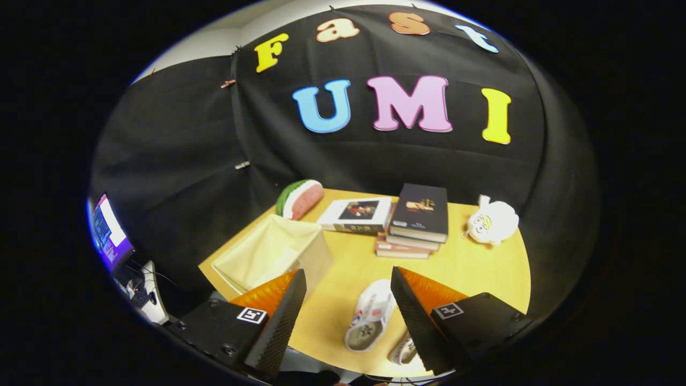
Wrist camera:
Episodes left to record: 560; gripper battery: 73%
Camera-to-surface at x=355, y=231 range?
Answer: 619 millimetres
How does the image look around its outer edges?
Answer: The edges are black, with the scene shown inside a rounded fisheye view.
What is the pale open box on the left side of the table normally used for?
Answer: Storing things
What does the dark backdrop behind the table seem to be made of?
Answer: Black fabric
Camera-to-wooden table near x=477, y=262 range?
Answer: 375 millimetres
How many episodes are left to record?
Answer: There are 560 episodes left to record.
How far would I have to move to get from the watermelon-slice plush near x=299, y=199 to the white plush toy near x=491, y=221 in a straight line?
Answer: 701 millimetres
